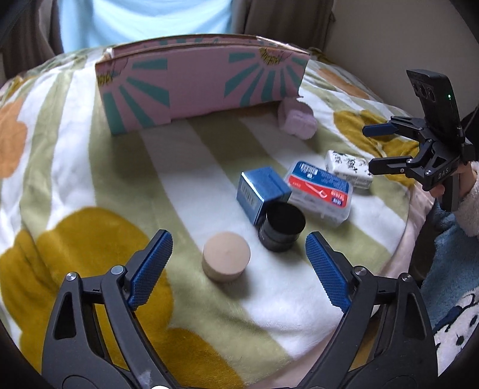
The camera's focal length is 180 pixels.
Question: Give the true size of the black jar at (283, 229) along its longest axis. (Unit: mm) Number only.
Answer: 44

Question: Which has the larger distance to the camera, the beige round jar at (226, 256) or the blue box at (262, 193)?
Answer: blue box

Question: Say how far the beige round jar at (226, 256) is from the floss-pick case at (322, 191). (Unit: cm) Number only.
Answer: 11.5

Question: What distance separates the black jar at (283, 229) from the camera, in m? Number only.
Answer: 0.138

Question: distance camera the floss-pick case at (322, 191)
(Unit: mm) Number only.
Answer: 172

